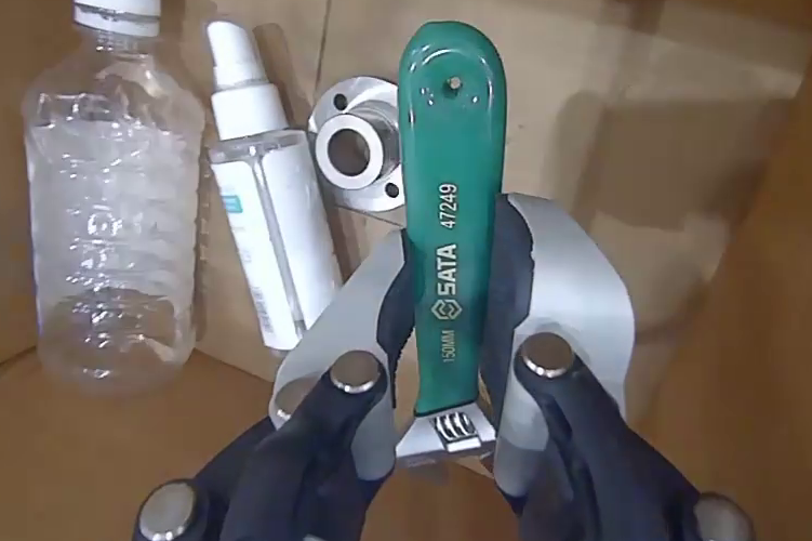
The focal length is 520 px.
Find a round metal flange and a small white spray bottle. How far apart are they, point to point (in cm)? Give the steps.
Round metal flange: pixel (354, 123), depth ≈ 19.9 cm
Small white spray bottle: pixel (263, 163), depth ≈ 20.3 cm
Difference in the image plane ≈ 3.9 cm
Depth difference = 20.3 - 19.9 = 0.4 cm
Distance = √(difference in the image plane² + depth difference²) = √(3.9² + 0.4²) = 3.9 cm
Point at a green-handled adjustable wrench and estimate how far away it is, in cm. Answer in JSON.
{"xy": [450, 64], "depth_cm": 9.4}
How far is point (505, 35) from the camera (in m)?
0.19
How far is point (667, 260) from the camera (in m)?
0.20
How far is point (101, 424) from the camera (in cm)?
22.8
